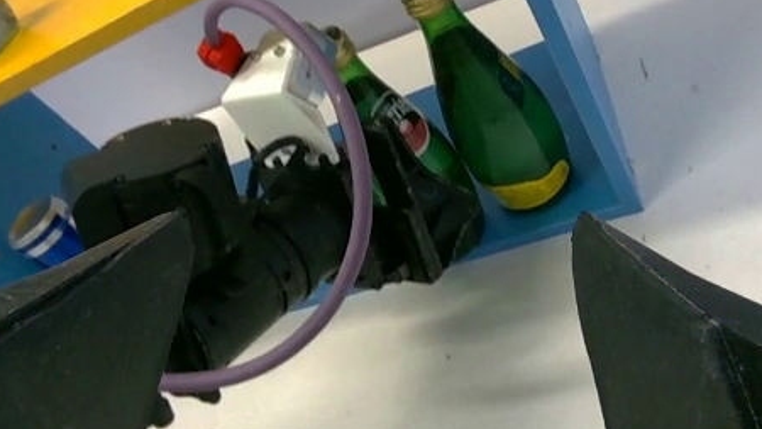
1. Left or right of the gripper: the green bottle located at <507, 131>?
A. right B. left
A
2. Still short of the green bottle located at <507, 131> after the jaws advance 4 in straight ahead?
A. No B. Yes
B
